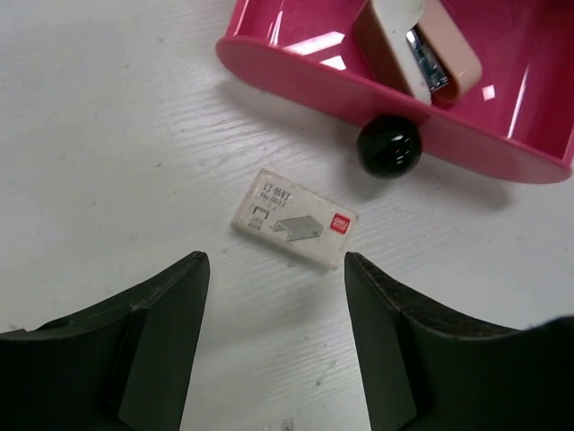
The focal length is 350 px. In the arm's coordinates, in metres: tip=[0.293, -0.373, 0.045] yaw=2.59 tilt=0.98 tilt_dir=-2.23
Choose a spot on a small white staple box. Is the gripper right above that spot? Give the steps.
Small white staple box: pixel (280, 211)
Spot straight below the gripper: (268, 257)
Error right in the picture ≈ 0.005 m
Error up in the picture ≈ 0.023 m
Picture right, in the arm's axes = (cos(yaw), sin(yaw)) = (cos(2.59), sin(2.59)) = (-0.852, 0.524)
Picture up, in the arm's axes = (-sin(yaw), cos(yaw)) = (-0.524, -0.852)
Move = error right · picture right + error up · picture up = 0.005 · (-0.852, 0.524) + 0.023 · (-0.524, -0.852) = (-0.016, -0.017) m
Goal = tip + move = (0.293, -0.373) + (-0.016, -0.017) = (0.277, -0.390) m
Distance to move = √((-0.016)² + (-0.017)²) = 0.023 m
Lined up (within 0.02 m)? 0.023 ≥ 0.02, so no
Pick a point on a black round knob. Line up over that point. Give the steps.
Black round knob: pixel (389, 145)
Spot straight below the gripper: (268, 257)
Error right in the picture ≈ 0.051 m
Error up in the picture ≈ 0.050 m
Picture right, in the arm's axes = (cos(yaw), sin(yaw)) = (cos(2.59), sin(2.59)) = (-0.852, 0.524)
Picture up, in the arm's axes = (-sin(yaw), cos(yaw)) = (-0.524, -0.852)
Move = error right · picture right + error up · picture up = 0.051 · (-0.852, 0.524) + 0.050 · (-0.524, -0.852) = (-0.070, -0.016) m
Goal = tip + move = (0.293, -0.373) + (-0.070, -0.016) = (0.223, -0.389) m
Distance to move = √((-0.070)² + (-0.016)²) = 0.072 m
Lined up already (within 0.02 m)? 0.072 ≥ 0.02, so no
